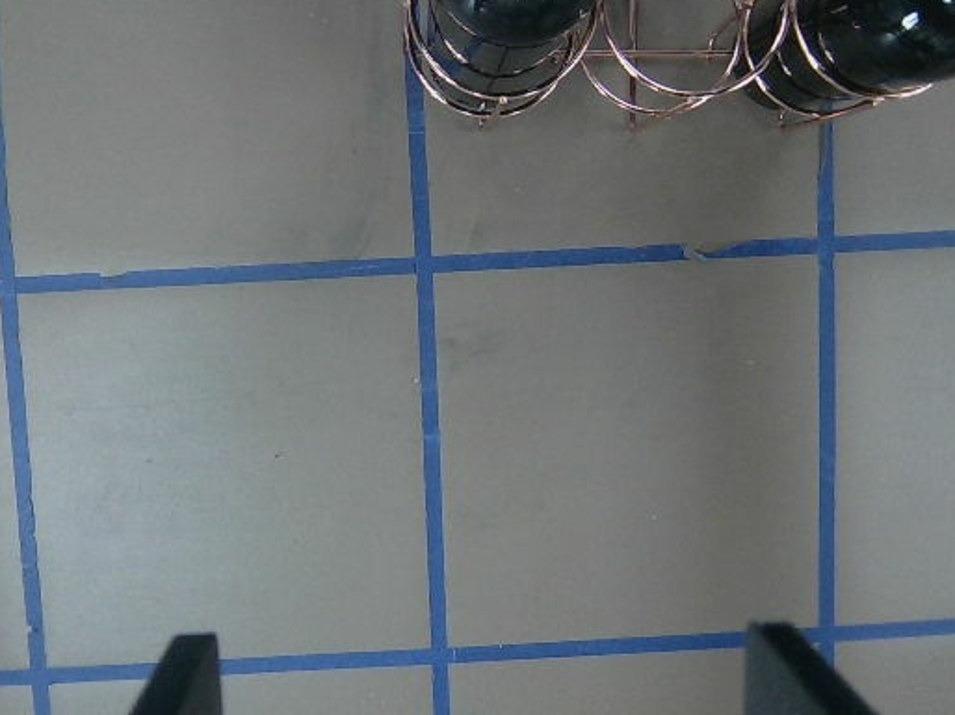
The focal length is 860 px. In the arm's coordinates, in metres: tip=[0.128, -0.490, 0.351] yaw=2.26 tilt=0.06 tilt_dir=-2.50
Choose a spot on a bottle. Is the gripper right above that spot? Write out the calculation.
Bottle: pixel (902, 12)
Where the gripper would land: (434, 407)
Gap right in the picture ≈ 0.183 m
Gap up in the picture ≈ 0.176 m
Picture right, in the arm's axes = (cos(yaw), sin(yaw)) = (cos(2.26), sin(2.26)) = (-0.636, 0.772)
Picture up, in the arm's axes = (-sin(yaw), cos(yaw)) = (-0.772, -0.636)
Move = gap right × picture right + gap up × picture up = 0.183 × (-0.636, 0.772) + 0.176 × (-0.772, -0.636) = (-0.252, 0.029) m
New position = tip + move = (0.128, -0.490) + (-0.252, 0.029) = (-0.124, -0.461) m
Length of the move = √((-0.252)² + 0.029²) = 0.254 m
Lined up (within 0.02 m)? 0.254 ≥ 0.02, so no
